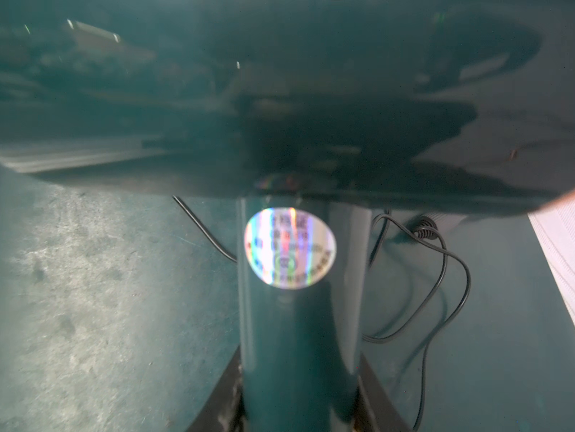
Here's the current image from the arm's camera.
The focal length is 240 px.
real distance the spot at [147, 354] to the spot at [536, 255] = 59.6 cm
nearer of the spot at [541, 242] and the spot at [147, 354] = the spot at [147, 354]
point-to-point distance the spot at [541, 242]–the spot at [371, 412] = 56.8 cm
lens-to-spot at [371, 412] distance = 6.2 cm
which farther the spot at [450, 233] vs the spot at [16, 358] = the spot at [450, 233]
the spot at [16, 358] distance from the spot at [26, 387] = 2.3 cm
